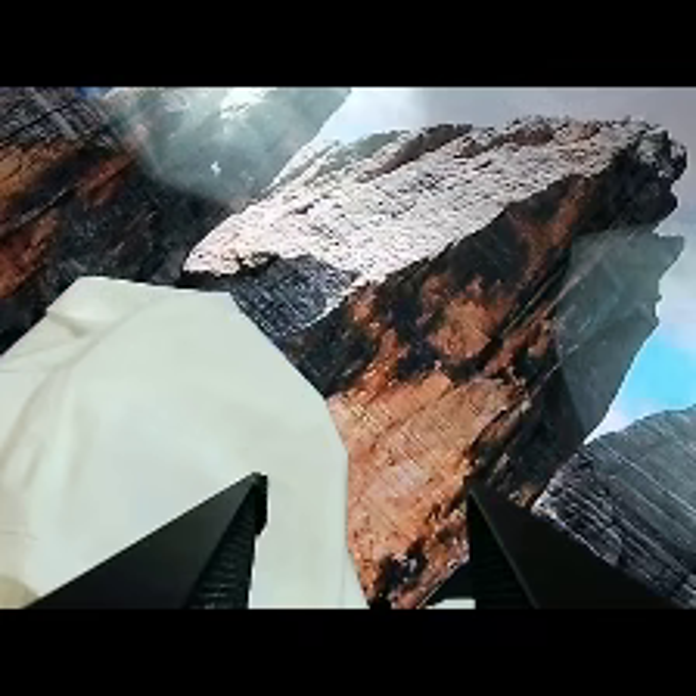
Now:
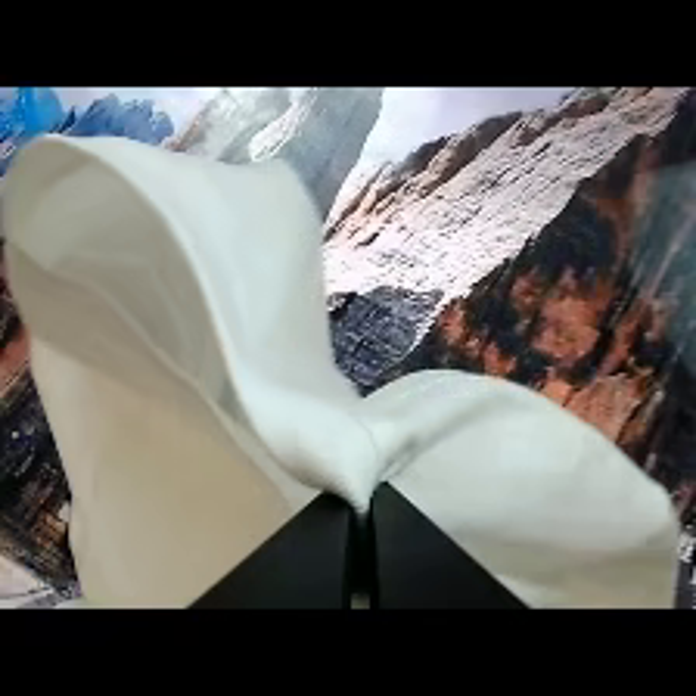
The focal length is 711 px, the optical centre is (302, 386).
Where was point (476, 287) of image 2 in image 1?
[392, 276]
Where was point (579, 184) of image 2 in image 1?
[508, 205]
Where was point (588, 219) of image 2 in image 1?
[508, 237]
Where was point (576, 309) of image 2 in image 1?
[475, 314]
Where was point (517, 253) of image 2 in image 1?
[436, 253]
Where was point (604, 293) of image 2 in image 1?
[503, 306]
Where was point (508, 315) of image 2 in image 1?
[413, 307]
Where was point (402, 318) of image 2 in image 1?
[316, 289]
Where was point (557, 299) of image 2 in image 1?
[461, 303]
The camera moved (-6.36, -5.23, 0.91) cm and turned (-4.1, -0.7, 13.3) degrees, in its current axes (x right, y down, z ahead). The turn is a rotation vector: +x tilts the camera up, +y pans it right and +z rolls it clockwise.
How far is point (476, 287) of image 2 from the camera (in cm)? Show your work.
Match in image 1: (392, 276)
Lens distortion: small
With the camera's turn undone = (392, 276) rotated by (4.1, 0.7, -13.3) degrees = (368, 204)
Shift in x = 368 - 476 = -108 px
Pixels from centre = 368 - 302 = 66 px
Depth = (focal length × move right - pixels from centre × move ahead) / shift = (711 × (-6.36) - 66 × 0.91) / (-108) = (-4521.96 - 60.06) / (-108) = -4582.02 / (-108) = 42.4 cm
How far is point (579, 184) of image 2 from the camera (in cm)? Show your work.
Match in image 1: (508, 205)
Lens distortion: small
With the camera's turn undone = (508, 205) rotated by (4.1, 0.7, -13.3) degrees = (468, 104)
Shift in x = 468 - 579 = -111 px
Pixels from centre = 468 - 302 = 166 px
Depth = (focal length × move right - pixels from centre × move ahead) / shift = (711 × (-6.36) - 166 × 0.91) / (-111) = (-4521.96 - 151.06) / (-111) = -4673.02 / (-111) = 42.1 cm
